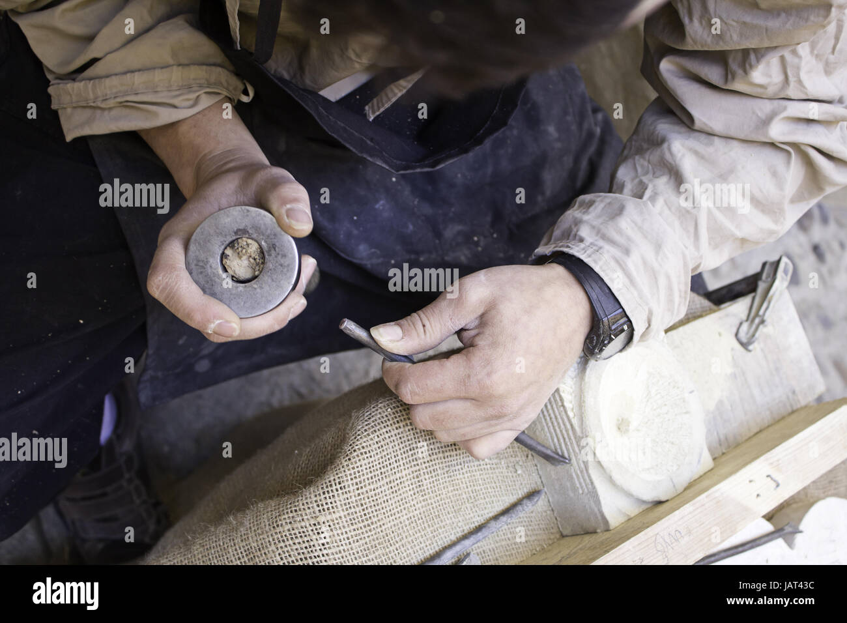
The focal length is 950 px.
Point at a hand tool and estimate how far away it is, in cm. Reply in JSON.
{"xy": [406, 358], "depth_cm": 68.1}
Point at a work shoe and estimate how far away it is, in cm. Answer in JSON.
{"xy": [114, 494], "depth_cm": 104.8}
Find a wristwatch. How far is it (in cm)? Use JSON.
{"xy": [602, 309], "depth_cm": 68.9}
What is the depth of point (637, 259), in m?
0.694
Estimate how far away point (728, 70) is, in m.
0.715
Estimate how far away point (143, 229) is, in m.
0.757
